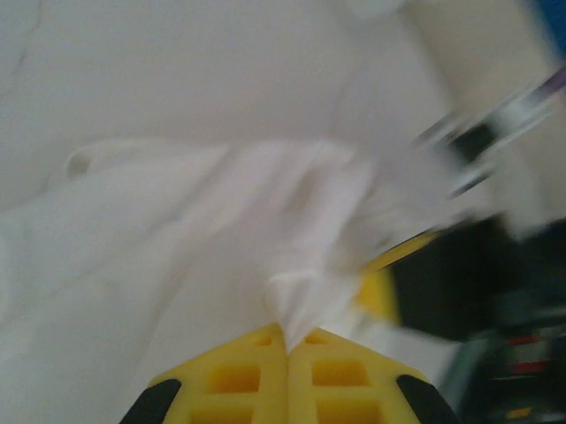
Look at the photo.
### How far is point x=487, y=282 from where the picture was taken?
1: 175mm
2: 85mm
1

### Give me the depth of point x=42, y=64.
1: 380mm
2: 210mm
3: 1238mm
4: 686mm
2

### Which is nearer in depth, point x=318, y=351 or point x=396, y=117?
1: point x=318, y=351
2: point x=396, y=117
1

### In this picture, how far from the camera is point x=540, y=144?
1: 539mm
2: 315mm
1

